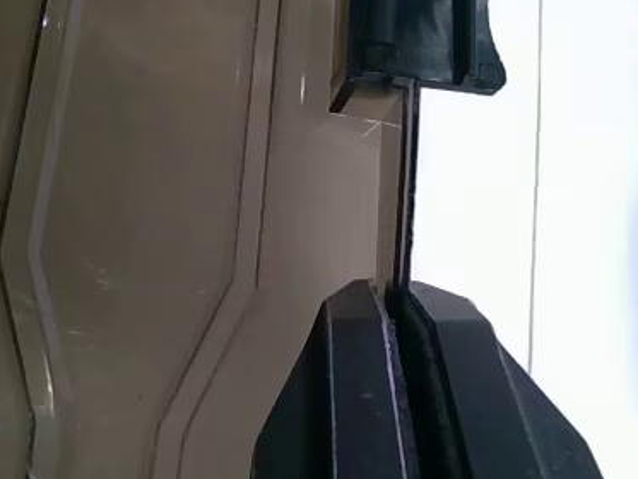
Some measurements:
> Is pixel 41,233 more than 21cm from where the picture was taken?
No
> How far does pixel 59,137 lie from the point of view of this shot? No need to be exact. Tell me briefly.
Around 11cm.
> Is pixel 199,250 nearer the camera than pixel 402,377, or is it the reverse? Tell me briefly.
That's pixel 402,377.
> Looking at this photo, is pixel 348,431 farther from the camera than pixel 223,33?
No
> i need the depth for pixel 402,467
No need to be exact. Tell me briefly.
About 6cm from the camera.
